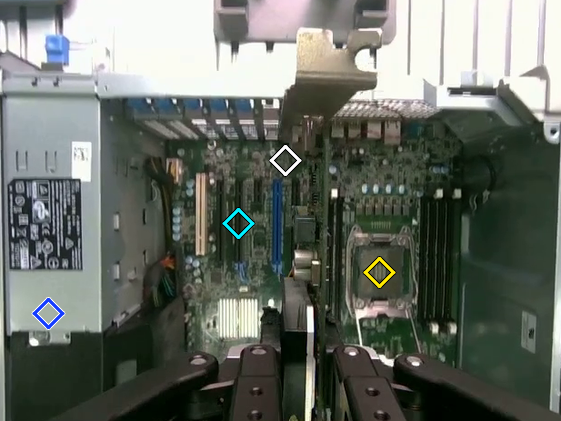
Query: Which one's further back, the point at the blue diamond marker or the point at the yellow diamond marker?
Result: point at the yellow diamond marker
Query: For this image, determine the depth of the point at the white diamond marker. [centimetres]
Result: 39.4
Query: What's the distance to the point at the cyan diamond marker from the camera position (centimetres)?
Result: 39.0
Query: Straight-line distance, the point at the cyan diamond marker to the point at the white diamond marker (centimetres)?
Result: 8.5
